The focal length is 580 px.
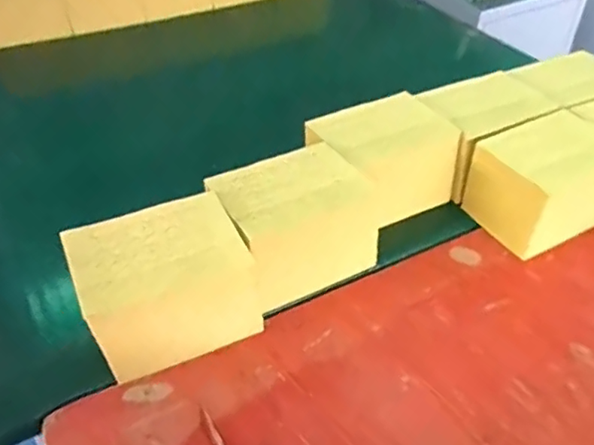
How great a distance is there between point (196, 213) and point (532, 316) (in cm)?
39.3

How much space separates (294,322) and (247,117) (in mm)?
956

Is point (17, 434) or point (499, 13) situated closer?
point (17, 434)

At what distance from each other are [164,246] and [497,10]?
1593 mm

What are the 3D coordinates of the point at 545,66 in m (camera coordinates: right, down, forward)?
(0.366, -0.230, 0.848)

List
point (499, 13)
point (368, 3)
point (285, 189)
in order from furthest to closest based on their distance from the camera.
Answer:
point (499, 13)
point (368, 3)
point (285, 189)

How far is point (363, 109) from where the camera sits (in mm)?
767

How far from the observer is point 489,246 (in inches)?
29.13

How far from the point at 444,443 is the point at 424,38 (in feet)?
4.355

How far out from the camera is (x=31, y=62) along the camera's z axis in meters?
1.104

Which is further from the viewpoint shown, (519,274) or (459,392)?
(519,274)

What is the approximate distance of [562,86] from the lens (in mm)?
806

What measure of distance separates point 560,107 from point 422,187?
9.02 inches

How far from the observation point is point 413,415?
1.827ft

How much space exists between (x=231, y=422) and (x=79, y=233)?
0.236 metres

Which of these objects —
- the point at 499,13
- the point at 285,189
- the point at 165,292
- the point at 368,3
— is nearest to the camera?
the point at 165,292

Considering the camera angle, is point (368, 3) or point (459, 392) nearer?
point (459, 392)

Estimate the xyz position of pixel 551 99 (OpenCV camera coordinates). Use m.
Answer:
(0.348, -0.168, 0.787)

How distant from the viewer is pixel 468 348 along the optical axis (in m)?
0.621

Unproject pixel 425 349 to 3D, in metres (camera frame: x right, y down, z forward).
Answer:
(0.138, 0.136, 0.620)

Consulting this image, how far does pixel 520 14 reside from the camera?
6.104 ft

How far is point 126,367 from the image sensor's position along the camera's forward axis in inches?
22.71

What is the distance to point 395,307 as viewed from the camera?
666 mm
